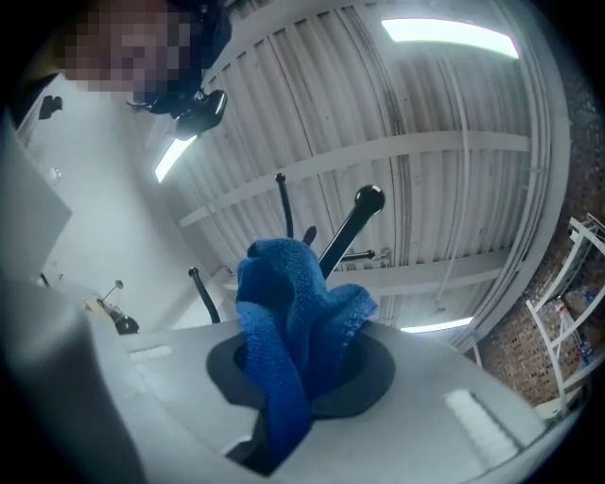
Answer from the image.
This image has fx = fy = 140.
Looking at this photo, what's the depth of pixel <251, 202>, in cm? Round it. 196 centimeters
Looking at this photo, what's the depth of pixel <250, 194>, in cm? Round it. 152 centimeters
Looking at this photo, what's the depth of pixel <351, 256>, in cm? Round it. 32 centimeters
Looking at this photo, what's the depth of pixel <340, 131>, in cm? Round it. 118 centimeters
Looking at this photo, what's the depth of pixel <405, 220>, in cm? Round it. 146 centimeters
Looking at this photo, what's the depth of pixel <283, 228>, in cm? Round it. 205 centimeters
